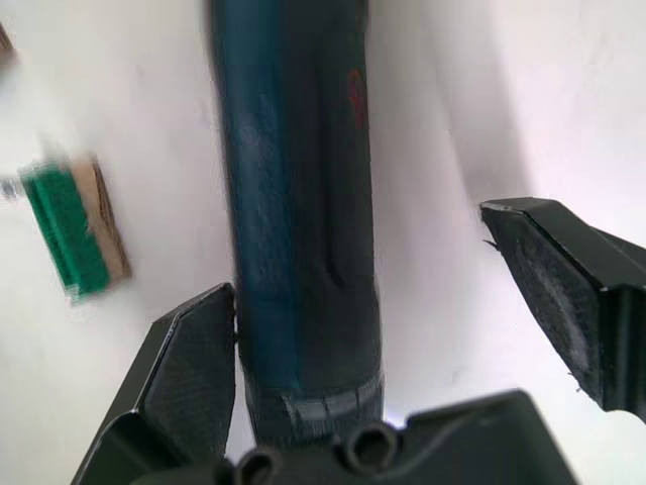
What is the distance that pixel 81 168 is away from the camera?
118mm

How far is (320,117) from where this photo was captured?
8.5cm

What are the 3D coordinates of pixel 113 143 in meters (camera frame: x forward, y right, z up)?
(0.114, -0.061, 0.028)

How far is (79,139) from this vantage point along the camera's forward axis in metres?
0.12

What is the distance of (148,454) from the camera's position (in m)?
0.06

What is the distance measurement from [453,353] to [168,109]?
10.2 centimetres

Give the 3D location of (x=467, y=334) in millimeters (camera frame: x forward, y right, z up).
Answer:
(103, 37, -25)

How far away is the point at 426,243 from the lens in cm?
10.7

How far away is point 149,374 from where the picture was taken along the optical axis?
68 mm

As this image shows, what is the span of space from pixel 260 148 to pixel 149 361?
0.05m

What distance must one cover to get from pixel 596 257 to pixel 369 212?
4.4 cm

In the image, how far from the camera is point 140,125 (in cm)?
11.2

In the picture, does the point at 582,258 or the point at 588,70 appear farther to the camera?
the point at 588,70

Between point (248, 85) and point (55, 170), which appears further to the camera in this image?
point (55, 170)

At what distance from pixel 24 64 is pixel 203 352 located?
104 mm

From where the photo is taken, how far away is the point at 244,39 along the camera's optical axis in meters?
0.08

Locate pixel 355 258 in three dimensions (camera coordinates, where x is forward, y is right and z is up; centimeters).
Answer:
(8.7, 0.7, -0.4)

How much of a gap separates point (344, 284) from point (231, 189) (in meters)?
0.03

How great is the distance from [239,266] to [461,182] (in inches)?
2.46

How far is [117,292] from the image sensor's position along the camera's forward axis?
12.3 centimetres

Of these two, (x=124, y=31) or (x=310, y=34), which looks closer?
(x=310, y=34)
